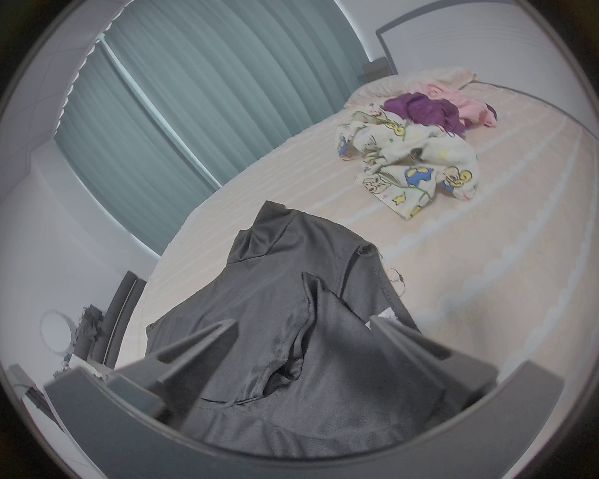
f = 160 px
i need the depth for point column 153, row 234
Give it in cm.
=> 171.7 cm
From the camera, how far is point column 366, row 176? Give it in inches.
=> 10.4 in
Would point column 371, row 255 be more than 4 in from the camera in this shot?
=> yes
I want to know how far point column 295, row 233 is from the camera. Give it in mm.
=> 245 mm
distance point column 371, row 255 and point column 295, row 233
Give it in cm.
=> 11.8 cm
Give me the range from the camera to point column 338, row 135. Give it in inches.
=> 12.9 in
